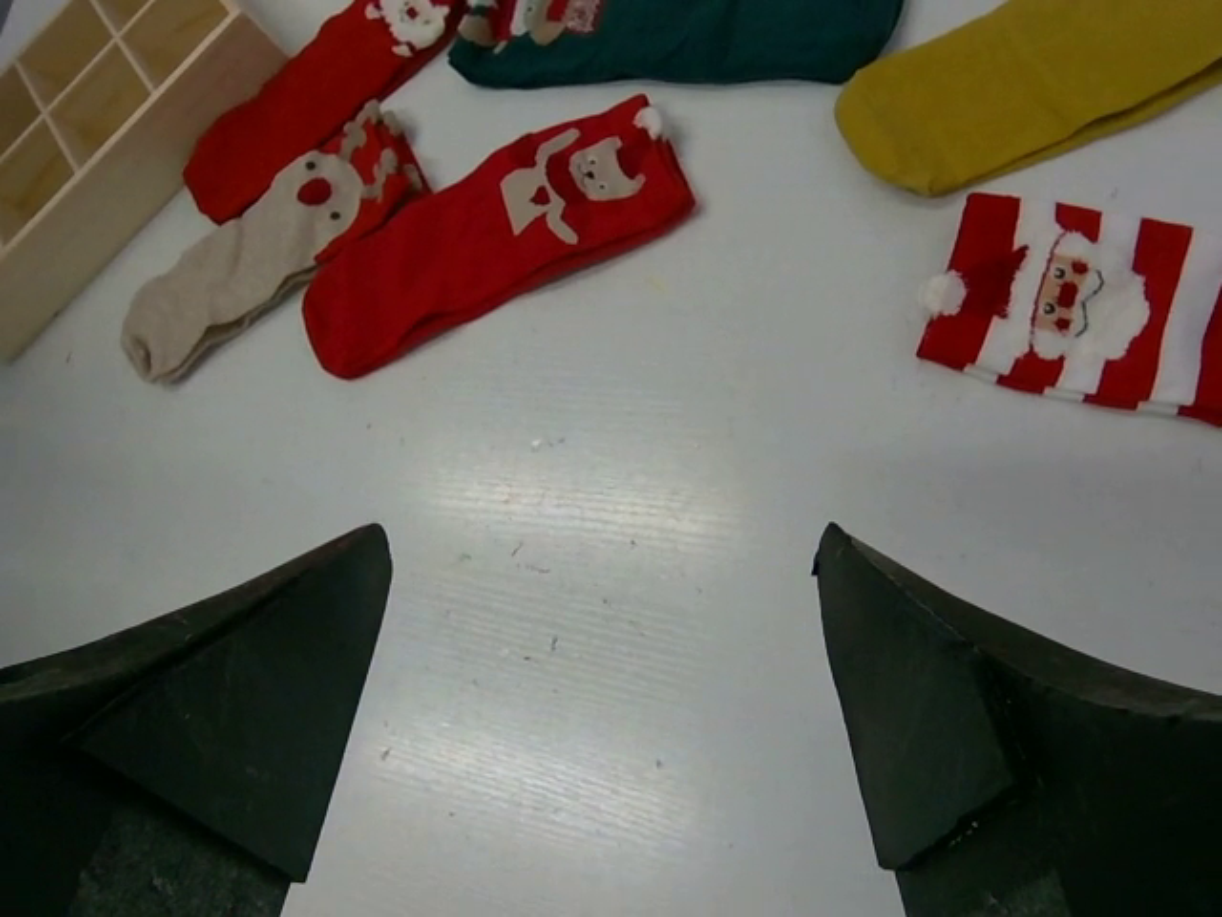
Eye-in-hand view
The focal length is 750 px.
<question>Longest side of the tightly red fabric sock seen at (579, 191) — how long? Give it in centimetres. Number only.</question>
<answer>23.9</answer>
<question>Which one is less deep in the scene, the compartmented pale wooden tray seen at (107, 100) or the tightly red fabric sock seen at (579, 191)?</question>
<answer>tightly red fabric sock</answer>
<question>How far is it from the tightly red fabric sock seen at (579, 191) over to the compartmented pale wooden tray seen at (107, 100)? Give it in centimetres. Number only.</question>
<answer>38.8</answer>
